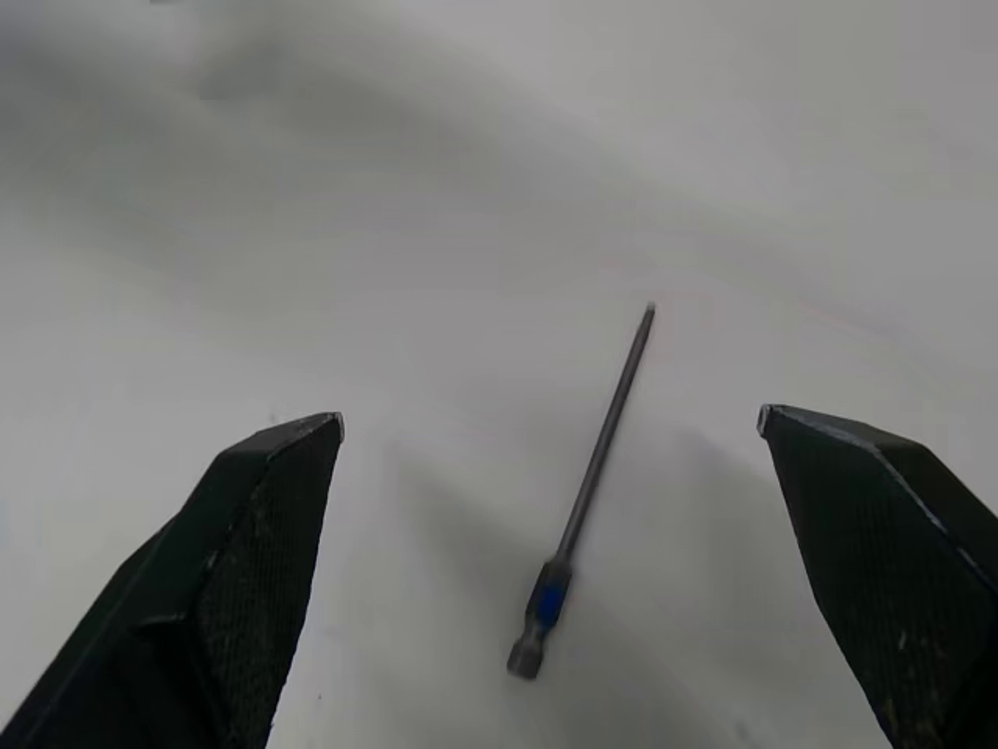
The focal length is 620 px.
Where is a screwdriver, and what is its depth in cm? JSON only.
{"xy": [546, 604], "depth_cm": 13.9}
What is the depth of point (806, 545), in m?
0.087
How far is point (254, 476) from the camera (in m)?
0.070
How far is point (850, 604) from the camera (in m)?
0.076
